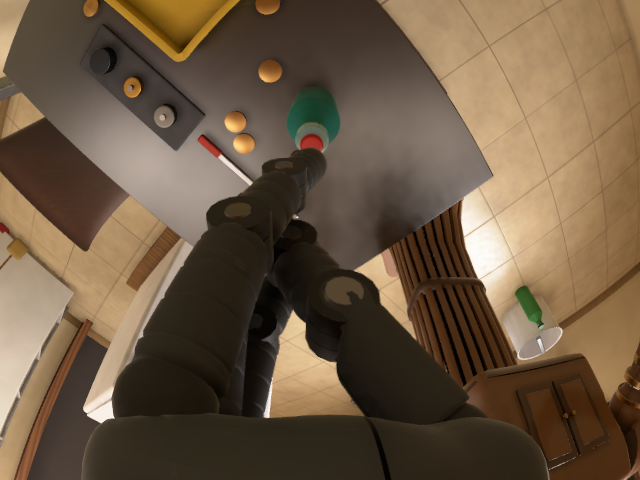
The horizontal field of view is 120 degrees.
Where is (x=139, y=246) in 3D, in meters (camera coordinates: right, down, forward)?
(-1.134, 0.041, 1.684)

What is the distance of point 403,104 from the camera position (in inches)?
19.36

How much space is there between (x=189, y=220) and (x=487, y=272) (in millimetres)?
1854

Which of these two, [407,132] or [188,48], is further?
[407,132]

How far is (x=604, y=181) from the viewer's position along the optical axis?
1.368 metres

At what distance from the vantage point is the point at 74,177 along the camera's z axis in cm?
94.1

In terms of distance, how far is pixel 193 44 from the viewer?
389mm

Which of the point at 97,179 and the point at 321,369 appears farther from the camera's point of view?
the point at 321,369

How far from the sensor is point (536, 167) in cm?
135.8

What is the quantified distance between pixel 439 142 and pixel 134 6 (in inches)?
24.75

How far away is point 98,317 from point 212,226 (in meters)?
2.951

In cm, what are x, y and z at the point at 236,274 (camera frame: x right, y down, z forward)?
(-1.7, 0.7, 6.1)

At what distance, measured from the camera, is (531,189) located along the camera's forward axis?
4.725ft

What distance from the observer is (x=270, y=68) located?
0.448 meters

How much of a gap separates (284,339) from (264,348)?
88.29 inches

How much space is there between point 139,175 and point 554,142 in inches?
72.91

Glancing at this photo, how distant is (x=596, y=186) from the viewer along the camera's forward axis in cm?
139.5

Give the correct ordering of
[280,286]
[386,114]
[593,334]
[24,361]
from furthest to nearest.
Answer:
[593,334] → [24,361] → [386,114] → [280,286]

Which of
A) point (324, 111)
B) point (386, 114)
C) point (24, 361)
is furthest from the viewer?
point (24, 361)

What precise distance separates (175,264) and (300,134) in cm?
115.4

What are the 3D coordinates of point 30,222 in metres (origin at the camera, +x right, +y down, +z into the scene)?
(-2.183, -0.132, 1.556)

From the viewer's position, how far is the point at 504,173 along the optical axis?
1392 millimetres

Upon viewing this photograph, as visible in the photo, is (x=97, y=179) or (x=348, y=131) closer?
(x=348, y=131)
